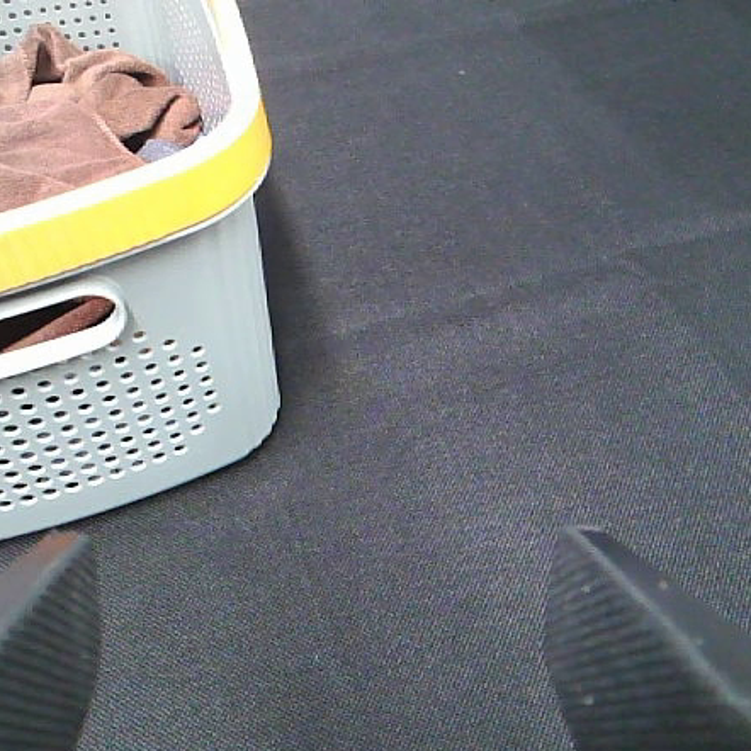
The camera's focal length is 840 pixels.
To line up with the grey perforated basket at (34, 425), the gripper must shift left.
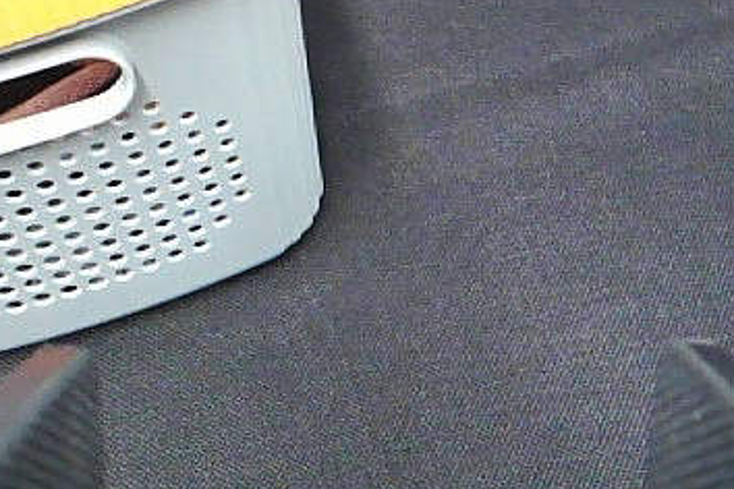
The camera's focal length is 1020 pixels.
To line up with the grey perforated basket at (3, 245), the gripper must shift left.
